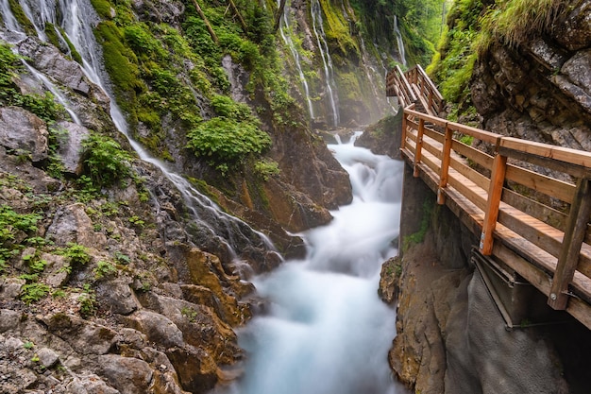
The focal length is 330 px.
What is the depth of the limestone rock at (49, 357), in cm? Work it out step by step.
Endpoints: (39, 349), (55, 365)
Physical size ≈ 21.3 cm
Size in pixels = sqrt((55 - 39)^2 + (365 - 349)^2) = 23 px
Distance = focal length * physical size / size in pixels = 330 * 21.3 / 23 = 305.6 cm
